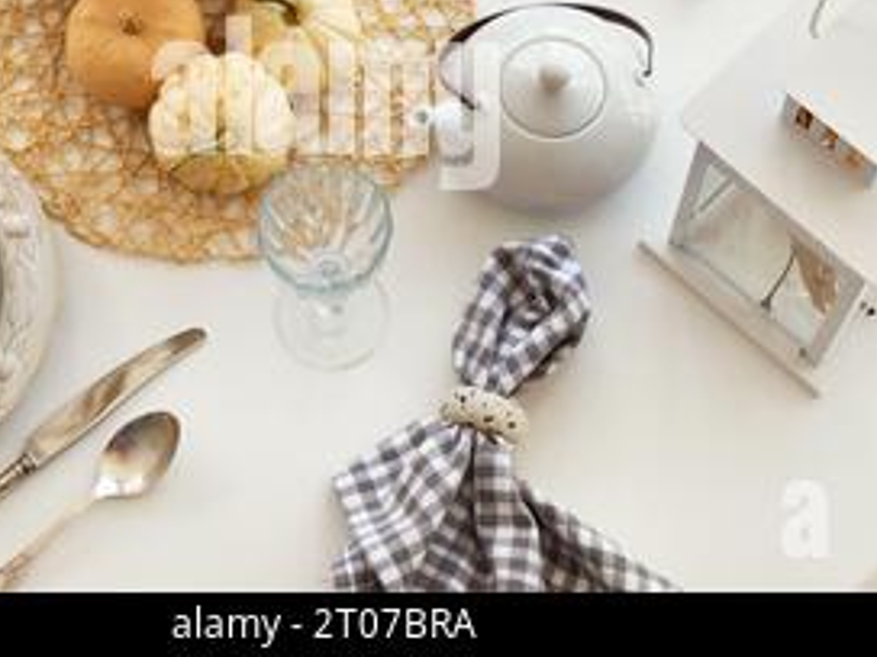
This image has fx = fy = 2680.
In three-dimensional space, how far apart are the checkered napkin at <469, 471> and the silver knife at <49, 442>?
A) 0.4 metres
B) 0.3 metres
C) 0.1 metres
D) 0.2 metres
B
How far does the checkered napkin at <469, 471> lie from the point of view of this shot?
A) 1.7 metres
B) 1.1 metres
A
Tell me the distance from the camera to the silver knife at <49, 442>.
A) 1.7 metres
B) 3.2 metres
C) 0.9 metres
A
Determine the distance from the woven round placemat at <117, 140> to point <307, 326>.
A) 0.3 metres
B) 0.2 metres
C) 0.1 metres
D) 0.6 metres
B
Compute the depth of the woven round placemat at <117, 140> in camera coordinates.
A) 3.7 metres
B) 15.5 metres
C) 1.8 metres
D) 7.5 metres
C
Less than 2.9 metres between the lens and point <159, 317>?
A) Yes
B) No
A
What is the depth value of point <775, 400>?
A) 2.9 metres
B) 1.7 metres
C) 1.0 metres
B
